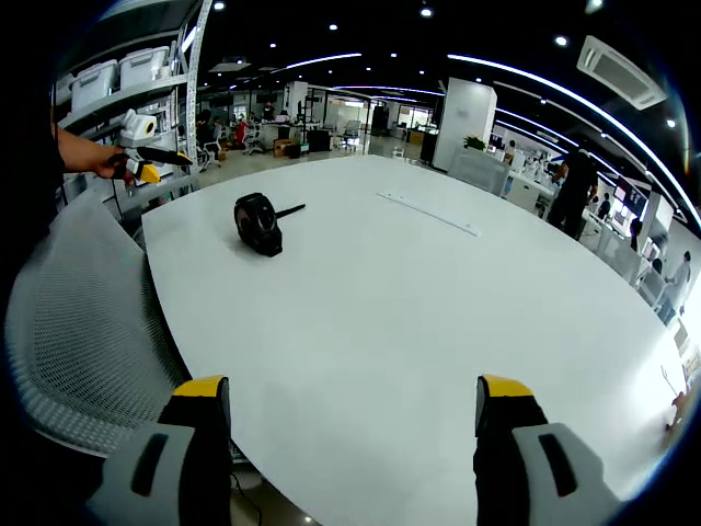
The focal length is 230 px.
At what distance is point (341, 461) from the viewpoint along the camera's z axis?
5.58 inches

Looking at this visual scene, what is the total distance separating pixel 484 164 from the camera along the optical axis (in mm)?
1379

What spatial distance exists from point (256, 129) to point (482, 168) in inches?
184.48

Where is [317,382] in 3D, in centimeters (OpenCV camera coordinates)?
(-3.4, 10.7, 20.1)

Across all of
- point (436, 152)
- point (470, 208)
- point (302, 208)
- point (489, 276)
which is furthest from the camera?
point (436, 152)

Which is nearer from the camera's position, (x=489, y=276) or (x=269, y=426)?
(x=269, y=426)

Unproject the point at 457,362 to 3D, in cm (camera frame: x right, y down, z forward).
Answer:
(11.9, 10.4, 23.0)

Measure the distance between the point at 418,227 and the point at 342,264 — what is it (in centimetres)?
22.4

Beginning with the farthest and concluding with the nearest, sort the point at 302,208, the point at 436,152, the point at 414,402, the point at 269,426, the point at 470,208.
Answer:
1. the point at 436,152
2. the point at 470,208
3. the point at 302,208
4. the point at 414,402
5. the point at 269,426

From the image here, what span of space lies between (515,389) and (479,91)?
20.495ft

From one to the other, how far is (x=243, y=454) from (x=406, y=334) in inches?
8.44

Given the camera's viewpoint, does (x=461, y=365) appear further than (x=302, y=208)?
No

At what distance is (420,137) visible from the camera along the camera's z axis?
511.0 cm

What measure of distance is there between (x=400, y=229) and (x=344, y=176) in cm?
38.0

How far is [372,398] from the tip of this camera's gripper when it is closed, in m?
0.091

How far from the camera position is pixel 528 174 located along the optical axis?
12.478 feet

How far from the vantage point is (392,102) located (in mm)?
4980

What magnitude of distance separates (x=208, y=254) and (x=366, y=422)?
1.123ft

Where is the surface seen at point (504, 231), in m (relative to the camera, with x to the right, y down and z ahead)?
(0.434, -0.112, 0.555)

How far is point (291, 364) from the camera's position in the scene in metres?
0.213

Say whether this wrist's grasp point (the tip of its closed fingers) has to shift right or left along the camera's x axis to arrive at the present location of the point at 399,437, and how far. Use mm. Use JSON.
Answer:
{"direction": "right", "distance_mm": 37}

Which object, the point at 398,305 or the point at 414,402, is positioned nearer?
the point at 414,402

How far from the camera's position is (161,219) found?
42.6 cm

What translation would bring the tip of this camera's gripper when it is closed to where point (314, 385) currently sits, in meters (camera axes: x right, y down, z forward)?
(-0.040, 0.046, 0.073)

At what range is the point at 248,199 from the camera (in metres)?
0.319

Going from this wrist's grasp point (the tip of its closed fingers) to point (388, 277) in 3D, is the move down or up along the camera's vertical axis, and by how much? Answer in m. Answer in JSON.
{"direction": "up", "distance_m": 0.052}

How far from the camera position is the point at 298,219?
0.455m
